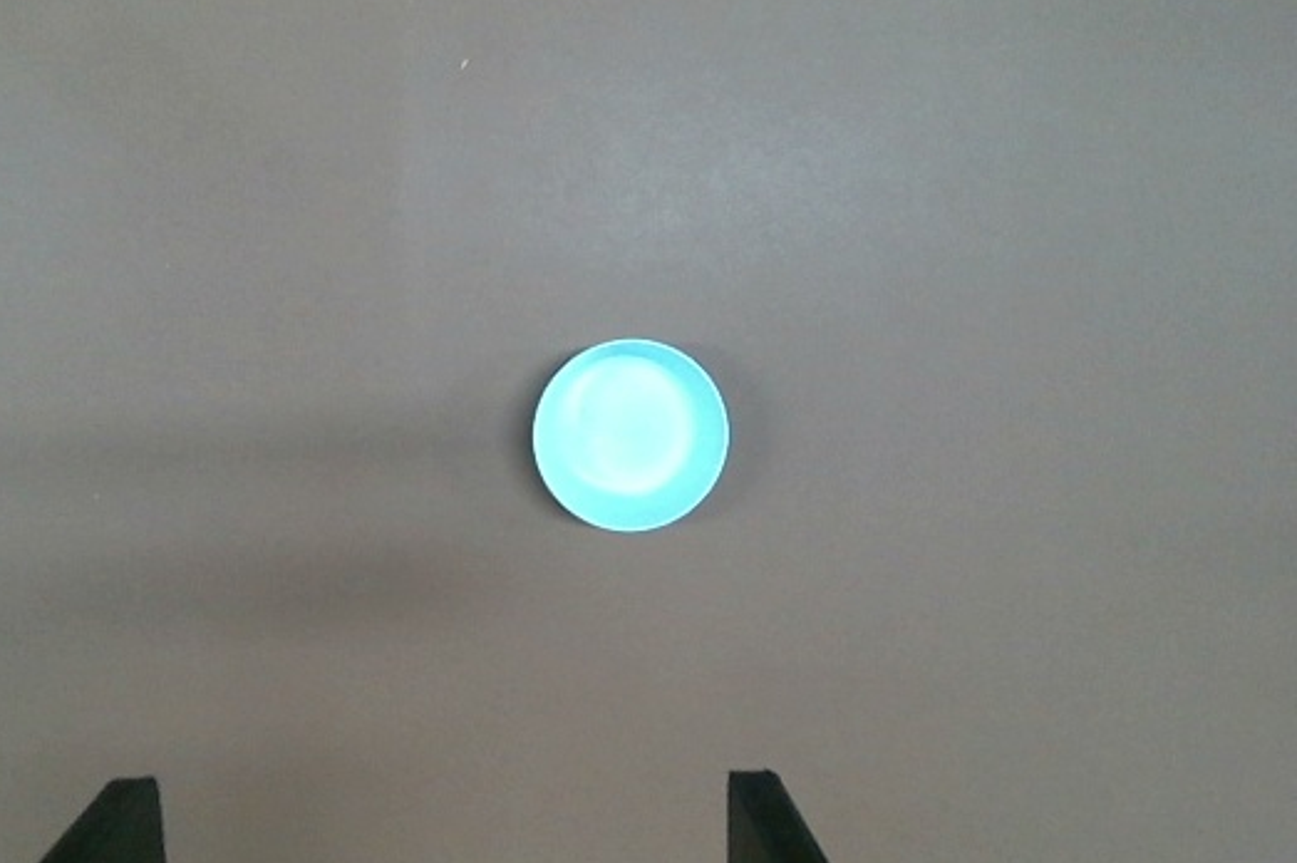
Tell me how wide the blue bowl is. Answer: 12.5 centimeters
